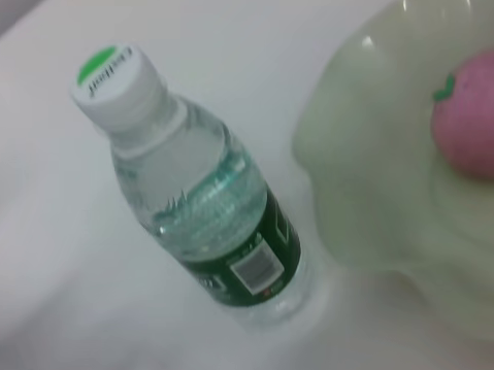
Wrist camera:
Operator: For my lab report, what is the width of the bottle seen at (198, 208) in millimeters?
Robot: 58
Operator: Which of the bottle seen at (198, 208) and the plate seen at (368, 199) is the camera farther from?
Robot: plate
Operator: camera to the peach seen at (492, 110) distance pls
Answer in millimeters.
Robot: 302
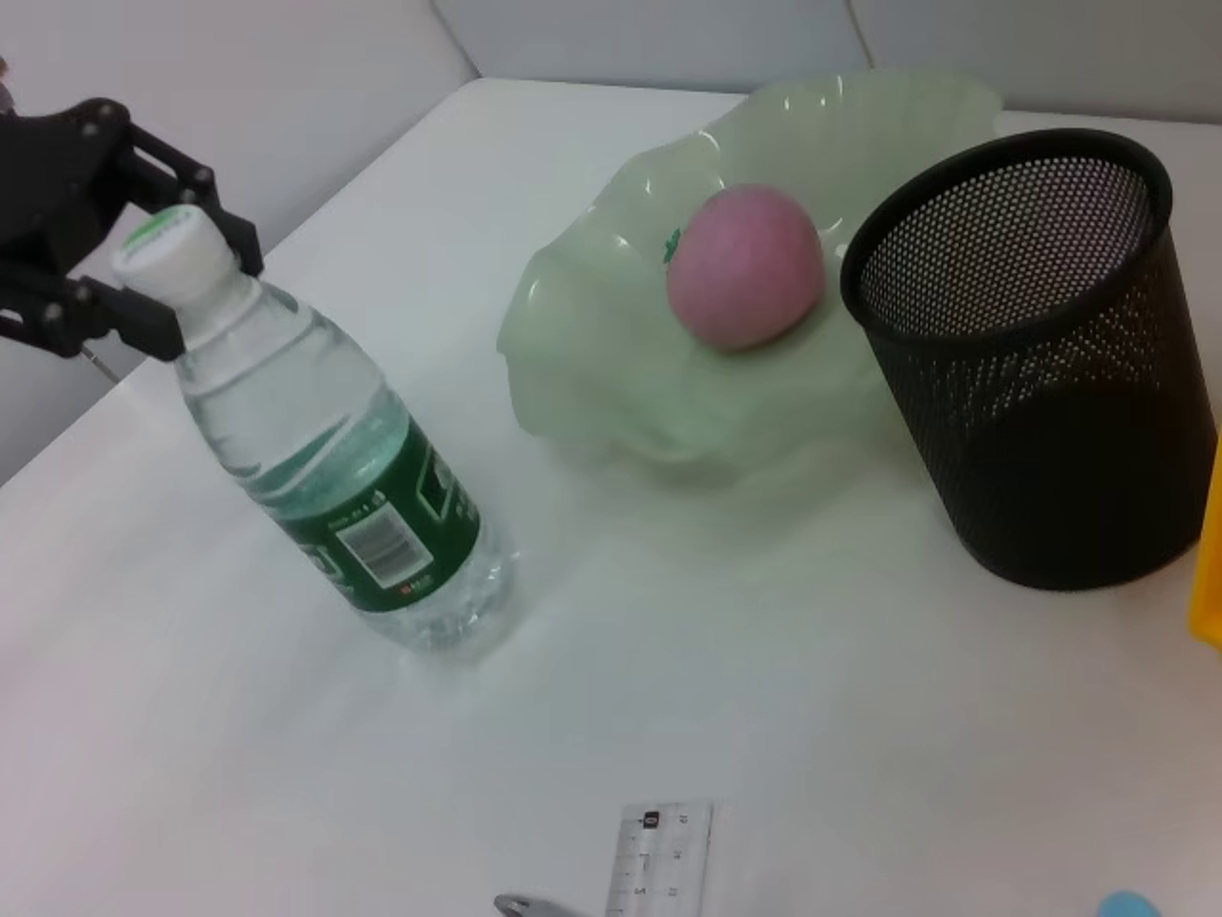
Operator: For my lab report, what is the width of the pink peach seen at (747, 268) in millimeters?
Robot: 66
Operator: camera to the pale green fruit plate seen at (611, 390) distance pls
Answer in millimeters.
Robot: 487
